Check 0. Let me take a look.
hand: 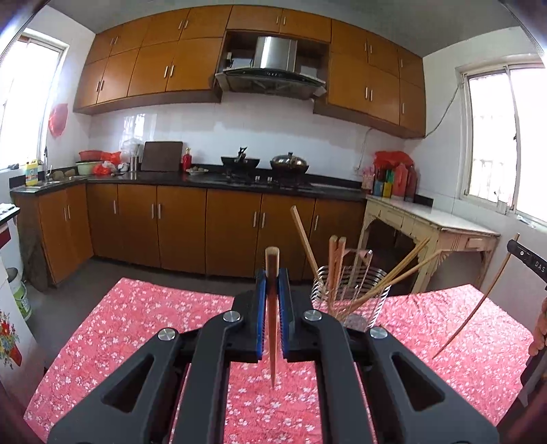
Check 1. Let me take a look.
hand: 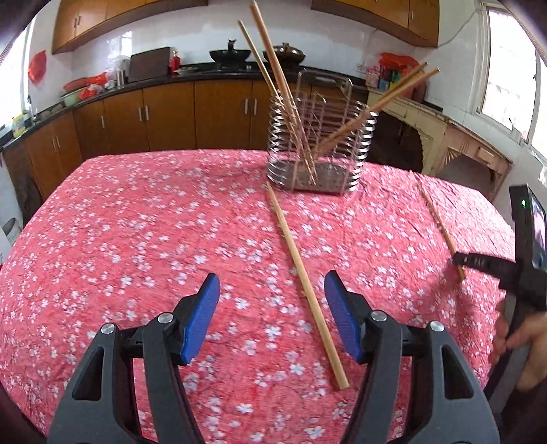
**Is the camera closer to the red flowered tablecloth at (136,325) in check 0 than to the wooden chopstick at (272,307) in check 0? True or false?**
false

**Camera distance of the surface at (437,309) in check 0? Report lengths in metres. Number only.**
0.43

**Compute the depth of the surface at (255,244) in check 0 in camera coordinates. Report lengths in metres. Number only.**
1.48

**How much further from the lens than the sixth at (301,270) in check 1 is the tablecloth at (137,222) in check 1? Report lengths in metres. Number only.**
0.03

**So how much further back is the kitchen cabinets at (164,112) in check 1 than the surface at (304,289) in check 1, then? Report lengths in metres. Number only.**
0.95

